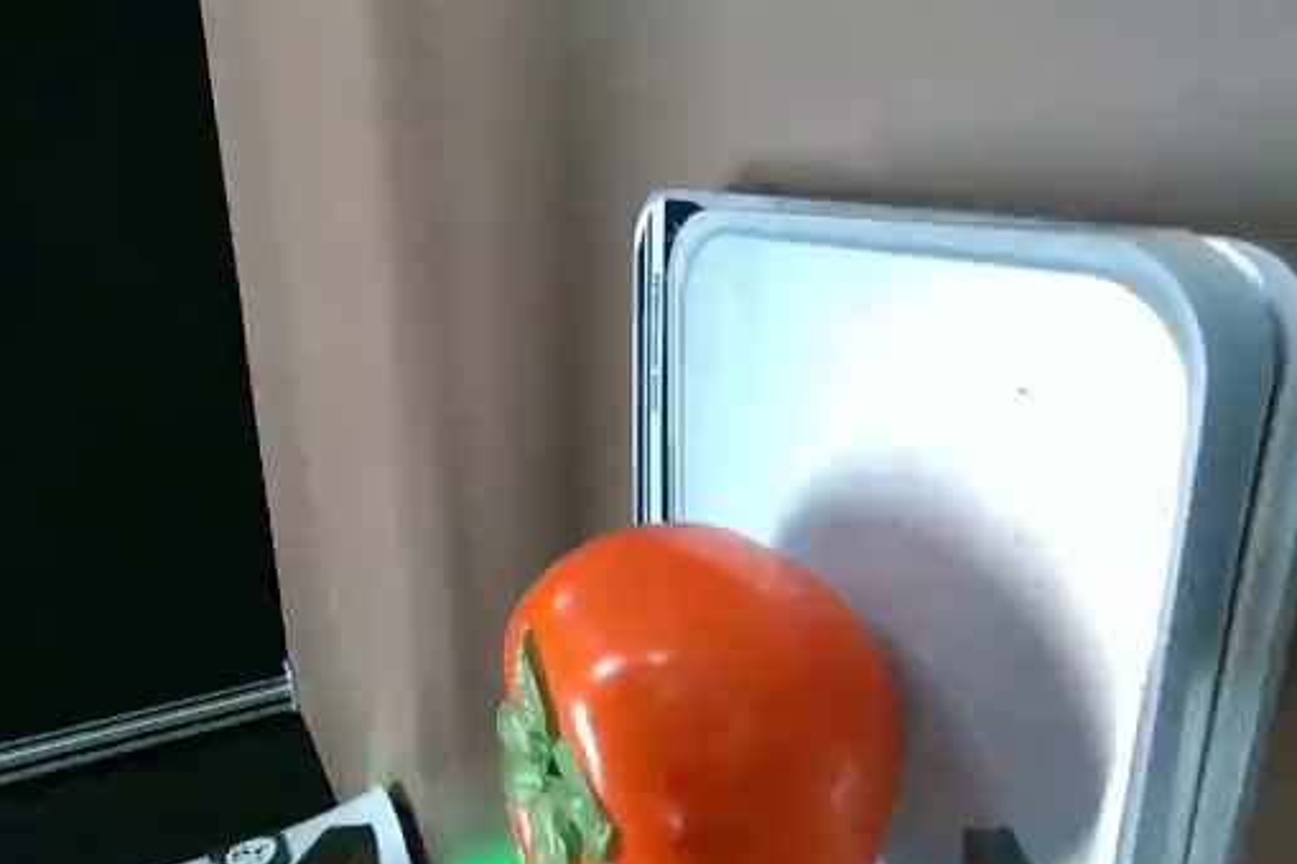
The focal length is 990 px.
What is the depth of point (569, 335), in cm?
40.0
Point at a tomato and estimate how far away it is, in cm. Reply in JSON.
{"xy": [702, 753], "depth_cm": 16.2}
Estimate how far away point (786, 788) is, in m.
0.166
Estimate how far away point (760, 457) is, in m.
0.227
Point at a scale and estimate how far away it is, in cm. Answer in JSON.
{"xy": [982, 462], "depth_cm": 17.2}
